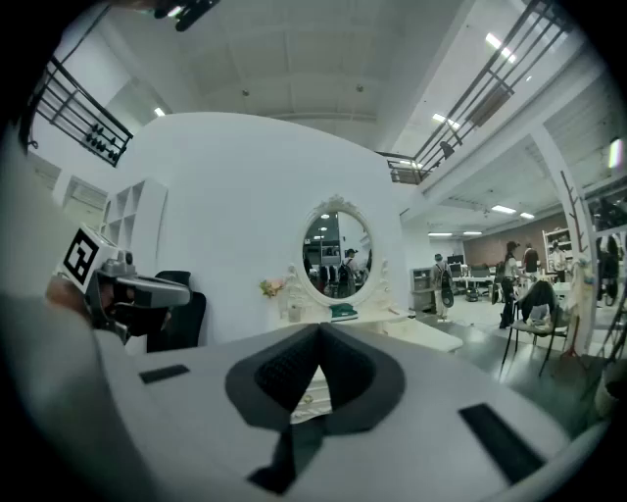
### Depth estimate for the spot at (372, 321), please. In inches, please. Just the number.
28

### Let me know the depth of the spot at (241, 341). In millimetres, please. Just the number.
67

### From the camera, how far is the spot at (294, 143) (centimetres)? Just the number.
104

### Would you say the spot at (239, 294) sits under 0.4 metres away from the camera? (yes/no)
No.

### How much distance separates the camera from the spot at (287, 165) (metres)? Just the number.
1.00

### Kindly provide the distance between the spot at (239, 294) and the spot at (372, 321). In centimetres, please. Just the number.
80

